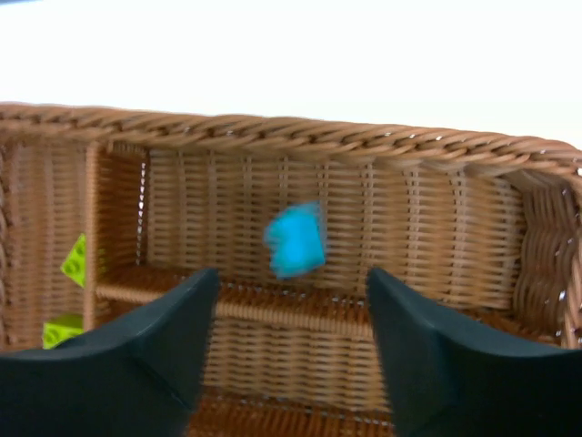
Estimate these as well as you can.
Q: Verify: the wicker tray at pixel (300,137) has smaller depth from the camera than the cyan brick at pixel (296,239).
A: yes
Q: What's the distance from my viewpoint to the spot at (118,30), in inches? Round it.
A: 10 in
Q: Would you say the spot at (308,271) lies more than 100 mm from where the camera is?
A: yes
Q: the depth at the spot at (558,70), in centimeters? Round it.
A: 21 cm
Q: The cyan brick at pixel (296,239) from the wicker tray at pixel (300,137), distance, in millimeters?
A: 64 mm
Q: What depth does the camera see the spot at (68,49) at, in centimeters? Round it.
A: 25 cm
